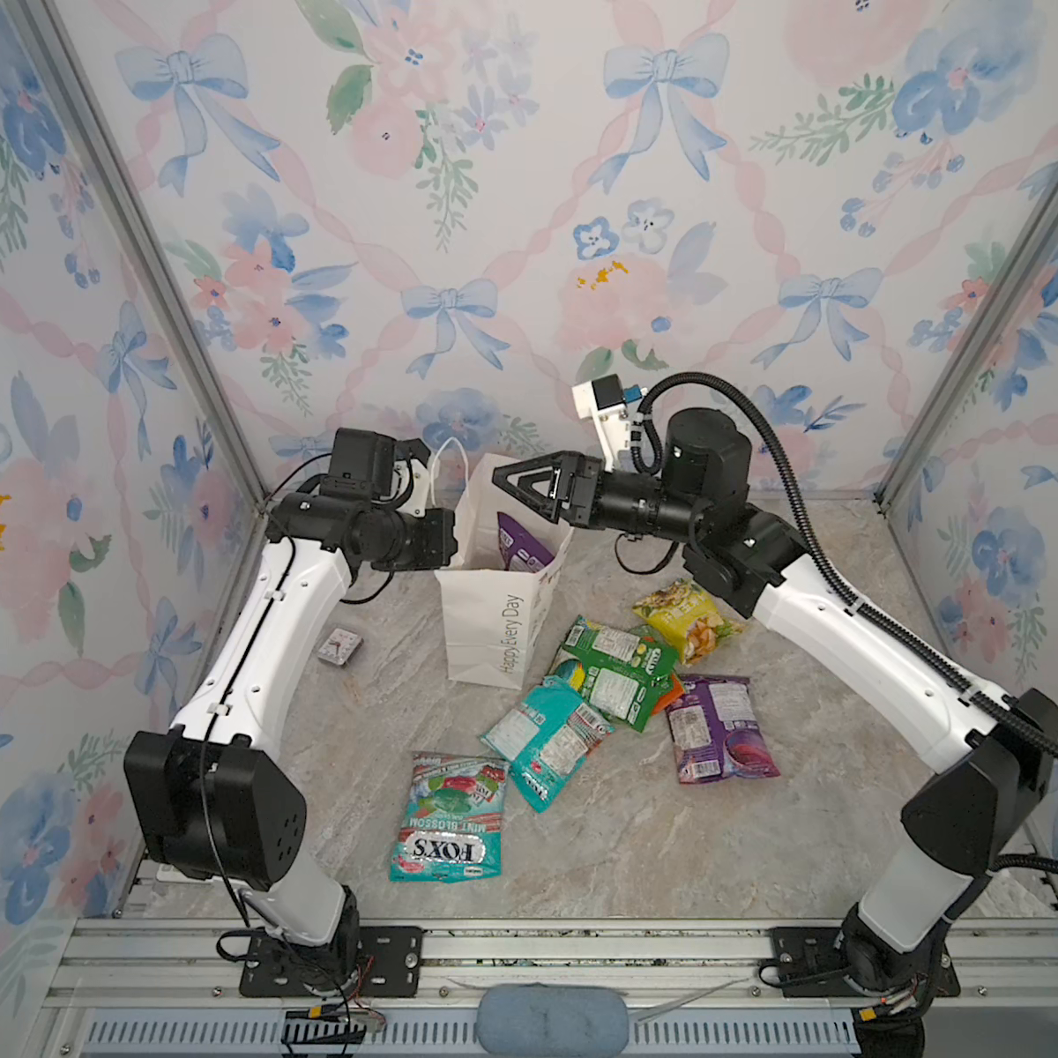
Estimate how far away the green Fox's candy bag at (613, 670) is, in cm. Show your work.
True size ≈ 13.0 cm
Opposite edges: (596, 711), (630, 630)
Size in the image = √((630 − 596)² + (711 − 630)²) = 88 px
Focal length ≈ 660 px
Distance = focal length × true size ÷ size in the image = 660 × 13.0 ÷ 88 = 97.5 cm
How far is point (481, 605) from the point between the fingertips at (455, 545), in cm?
8.2
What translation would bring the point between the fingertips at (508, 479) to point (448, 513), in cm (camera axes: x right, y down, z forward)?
-6.8, 3.0, 5.6
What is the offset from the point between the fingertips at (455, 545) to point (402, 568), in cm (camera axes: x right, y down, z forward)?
-4.8, 2.8, -8.8
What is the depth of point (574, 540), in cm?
116.7
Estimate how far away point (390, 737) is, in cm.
93.1
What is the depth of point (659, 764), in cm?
91.0
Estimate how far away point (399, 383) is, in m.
1.090
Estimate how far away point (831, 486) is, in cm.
126.8
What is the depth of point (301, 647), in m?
0.515
